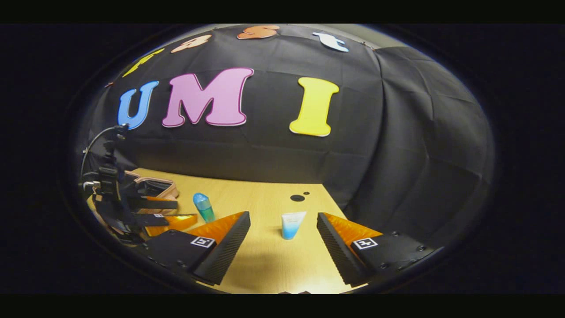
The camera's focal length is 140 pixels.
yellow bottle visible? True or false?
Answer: False
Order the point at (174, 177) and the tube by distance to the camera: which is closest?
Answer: The tube
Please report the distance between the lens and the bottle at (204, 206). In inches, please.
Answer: 9.9 in
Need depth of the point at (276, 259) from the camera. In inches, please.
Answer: 8.7 in
